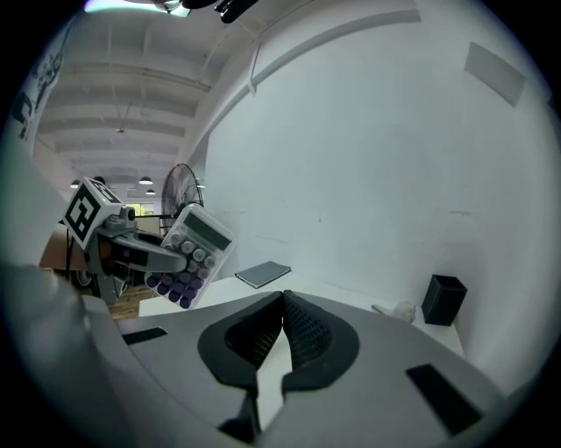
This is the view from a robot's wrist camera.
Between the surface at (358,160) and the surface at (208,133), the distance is 208.3 centimetres.
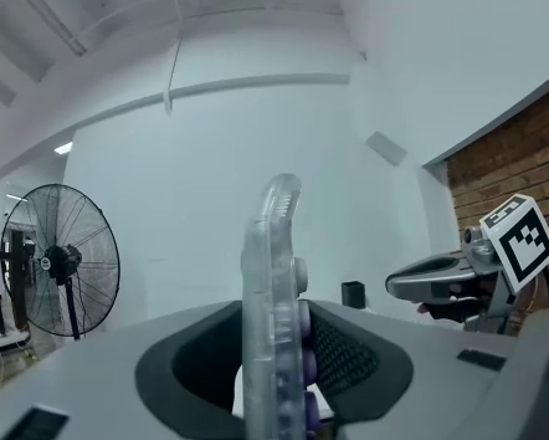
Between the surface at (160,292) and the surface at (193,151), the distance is 87.7 centimetres.
